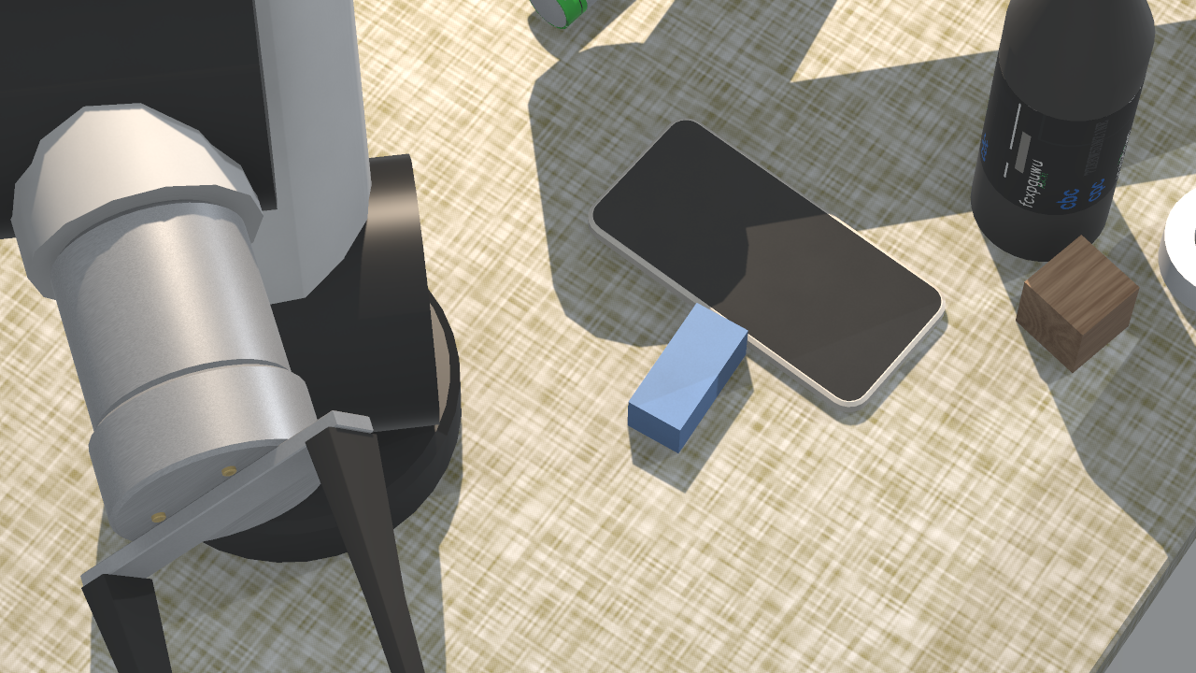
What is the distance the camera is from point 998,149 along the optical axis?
1519mm

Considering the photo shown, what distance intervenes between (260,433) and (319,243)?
8.11 inches

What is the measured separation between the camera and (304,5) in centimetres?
132.3

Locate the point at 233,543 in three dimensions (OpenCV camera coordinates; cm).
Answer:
(-14.8, 8.4, 148.9)

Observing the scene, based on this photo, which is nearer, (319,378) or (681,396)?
(319,378)

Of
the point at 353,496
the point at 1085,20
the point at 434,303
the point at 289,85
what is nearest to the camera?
the point at 353,496

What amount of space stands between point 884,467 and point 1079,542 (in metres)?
0.086

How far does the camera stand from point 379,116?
160.4cm

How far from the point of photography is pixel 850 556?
4.941ft

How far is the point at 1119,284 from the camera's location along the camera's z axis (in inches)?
60.19

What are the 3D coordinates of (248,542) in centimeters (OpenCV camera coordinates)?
(-14.2, 8.3, 148.4)

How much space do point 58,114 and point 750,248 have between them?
1.360ft

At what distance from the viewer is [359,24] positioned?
5.335 feet

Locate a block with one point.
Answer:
(1076, 304)

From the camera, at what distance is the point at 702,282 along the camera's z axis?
5.107ft

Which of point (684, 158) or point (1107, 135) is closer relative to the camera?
point (1107, 135)

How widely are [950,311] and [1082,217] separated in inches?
2.71

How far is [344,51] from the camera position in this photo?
4.446 ft
